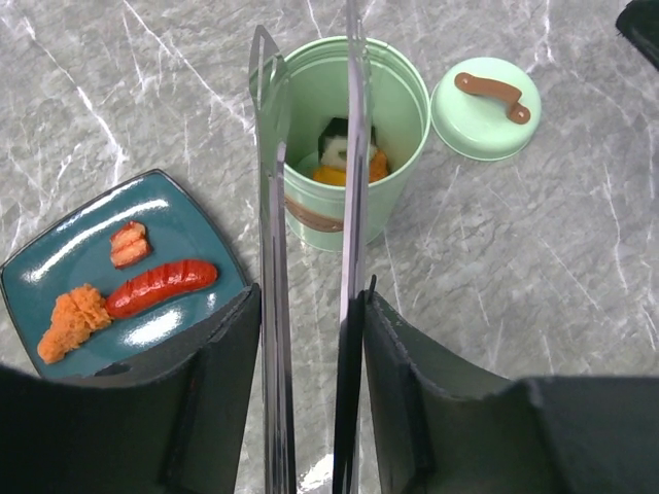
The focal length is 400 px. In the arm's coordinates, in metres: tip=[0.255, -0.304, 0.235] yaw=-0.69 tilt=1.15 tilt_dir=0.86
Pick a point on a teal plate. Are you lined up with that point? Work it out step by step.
Teal plate: pixel (67, 257)
Where the gripper would land if lowered vertically: (310, 335)
Gap right in the picture ~ -0.218 m
Gap up in the picture ~ 0.064 m
Picture right, in the arm's axes = (cos(yaw), sin(yaw)) = (cos(-0.69), sin(-0.69)) = (0.771, -0.637)
Picture up, in the arm's axes = (-sin(yaw), cos(yaw)) = (0.637, 0.771)
Move = gap right * picture right + gap up * picture up = -0.218 * (0.771, -0.637) + 0.064 * (0.637, 0.771) = (-0.127, 0.188) m
Goal = tip + move = (0.255, -0.304) + (-0.127, 0.188) = (0.128, -0.116) m
Distance to move = sqrt((-0.127)**2 + 0.188**2) = 0.227 m
Lined up (within 0.02 m)? 0.227 >= 0.02, so no
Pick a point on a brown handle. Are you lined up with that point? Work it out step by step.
Brown handle: pixel (477, 86)
Where the gripper would land if lowered vertically: (310, 335)
Gap right in the picture ~ 0.157 m
Gap up in the picture ~ 0.234 m
Picture right, in the arm's axes = (cos(yaw), sin(yaw)) = (cos(-0.69), sin(-0.69)) = (0.771, -0.637)
Picture up, in the arm's axes = (-sin(yaw), cos(yaw)) = (0.637, 0.771)
Move = gap right * picture right + gap up * picture up = 0.157 * (0.771, -0.637) + 0.234 * (0.637, 0.771) = (0.270, 0.080) m
Goal = tip + move = (0.255, -0.304) + (0.270, 0.080) = (0.525, -0.224) m
Distance to move = sqrt(0.270**2 + 0.080**2) = 0.282 m
Lined up (within 0.02 m)? 0.282 >= 0.02, so no
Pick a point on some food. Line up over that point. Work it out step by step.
Food: pixel (170, 280)
Where the gripper would land if lowered vertically: (310, 335)
Gap right in the picture ~ -0.118 m
Gap up in the picture ~ 0.040 m
Picture right, in the arm's axes = (cos(yaw), sin(yaw)) = (cos(-0.69), sin(-0.69)) = (0.771, -0.637)
Picture up, in the arm's axes = (-sin(yaw), cos(yaw)) = (0.637, 0.771)
Move = gap right * picture right + gap up * picture up = -0.118 * (0.771, -0.637) + 0.040 * (0.637, 0.771) = (-0.065, 0.106) m
Goal = tip + move = (0.255, -0.304) + (-0.065, 0.106) = (0.190, -0.198) m
Distance to move = sqrt((-0.065)**2 + 0.106**2) = 0.124 m
Lined up to begin with (within 0.02 m)? 0.124 >= 0.02, so no
